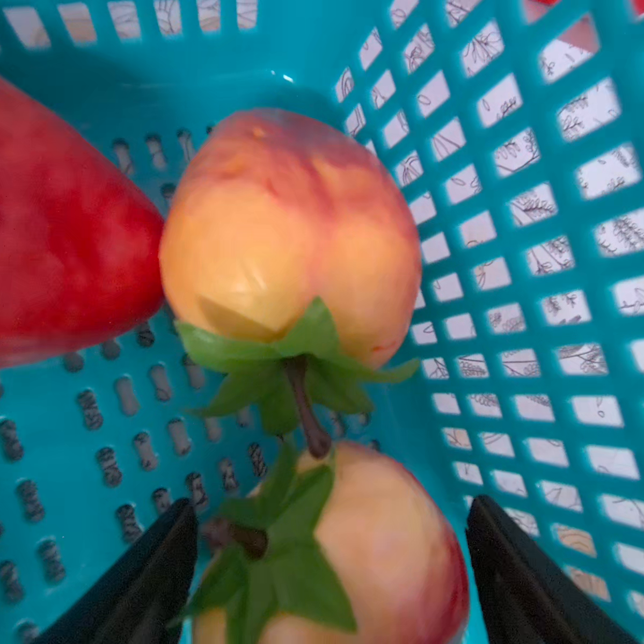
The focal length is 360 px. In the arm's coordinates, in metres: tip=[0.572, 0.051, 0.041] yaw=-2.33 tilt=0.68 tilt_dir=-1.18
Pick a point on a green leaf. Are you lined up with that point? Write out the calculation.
Green leaf: pixel (312, 582)
Going straight down, the gripper lands at: (329, 519)
Offset right in the image ≈ -0.014 m
Offset up in the image ≈ 0.003 m
Image right, in the arm's axes = (cos(yaw), sin(yaw)) = (cos(-2.33), sin(-2.33)) = (-0.688, -0.725)
Image up, in the arm's axes = (-sin(yaw), cos(yaw)) = (0.725, -0.688)
Move = offset right × image right + offset up × image up = -0.014 × (-0.688, -0.725) + 0.003 × (0.725, -0.688) = (0.012, 0.008) m
New position = tip + move = (0.572, 0.051) + (0.012, 0.008) = (0.584, 0.059) m
Distance to move = √(0.012² + 0.008²) = 0.014 m
Lined up (within 0.02 m)? 0.014 < 0.02, so yes
